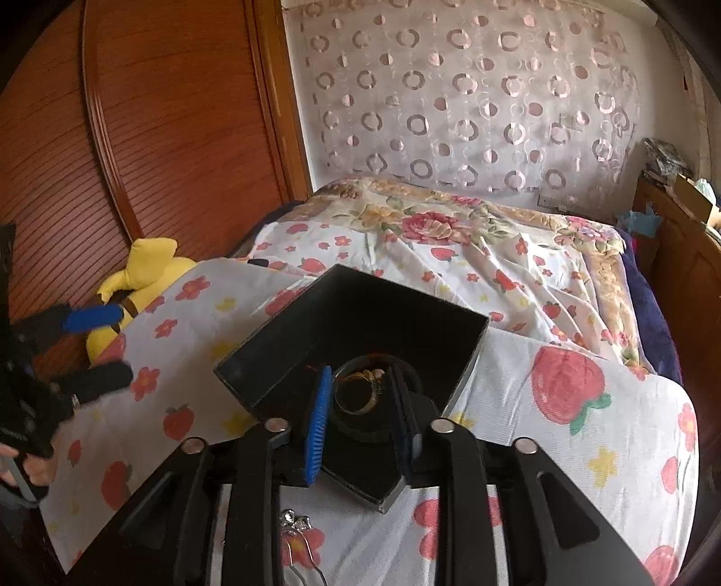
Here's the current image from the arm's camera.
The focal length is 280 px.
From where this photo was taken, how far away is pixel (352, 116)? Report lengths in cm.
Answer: 163.4 cm
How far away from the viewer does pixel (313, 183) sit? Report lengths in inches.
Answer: 84.3 in
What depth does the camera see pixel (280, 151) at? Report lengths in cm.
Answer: 105.0 cm
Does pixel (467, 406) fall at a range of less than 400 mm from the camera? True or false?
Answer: True
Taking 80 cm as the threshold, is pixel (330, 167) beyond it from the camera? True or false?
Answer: True
